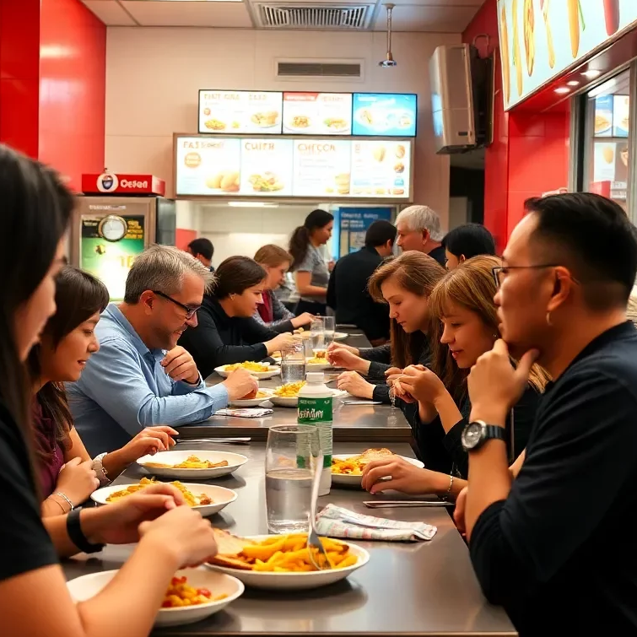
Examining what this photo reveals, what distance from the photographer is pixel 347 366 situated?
4087 millimetres

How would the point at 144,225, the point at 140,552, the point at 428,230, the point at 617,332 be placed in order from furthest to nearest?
the point at 144,225, the point at 428,230, the point at 617,332, the point at 140,552

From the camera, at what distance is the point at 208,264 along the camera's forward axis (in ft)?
26.6

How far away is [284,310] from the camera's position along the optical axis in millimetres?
7267

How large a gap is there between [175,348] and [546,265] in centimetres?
200

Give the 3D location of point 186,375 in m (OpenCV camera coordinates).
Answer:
(-0.46, 0.20, 3.25)

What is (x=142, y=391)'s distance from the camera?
2.86m

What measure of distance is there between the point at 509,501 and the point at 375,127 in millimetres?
7256

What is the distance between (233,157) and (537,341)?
6.96m

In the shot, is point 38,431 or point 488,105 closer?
point 38,431

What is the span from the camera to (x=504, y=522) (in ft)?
4.62

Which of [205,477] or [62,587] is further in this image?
[205,477]

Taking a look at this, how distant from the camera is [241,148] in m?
8.34

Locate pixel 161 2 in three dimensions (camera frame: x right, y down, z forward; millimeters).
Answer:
(-1330, -2675, 7800)

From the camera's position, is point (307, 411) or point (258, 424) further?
point (258, 424)

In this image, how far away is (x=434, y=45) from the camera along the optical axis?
8.77 m

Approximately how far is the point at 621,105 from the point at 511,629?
4.66 meters

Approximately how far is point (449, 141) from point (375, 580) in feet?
21.0

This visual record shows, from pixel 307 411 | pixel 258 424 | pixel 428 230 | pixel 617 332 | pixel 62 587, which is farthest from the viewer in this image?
pixel 428 230

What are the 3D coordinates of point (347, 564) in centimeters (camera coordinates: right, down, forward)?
(5, 39, 147)

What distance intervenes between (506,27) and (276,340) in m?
2.74

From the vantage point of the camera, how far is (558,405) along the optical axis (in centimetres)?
147

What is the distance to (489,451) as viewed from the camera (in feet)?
5.17
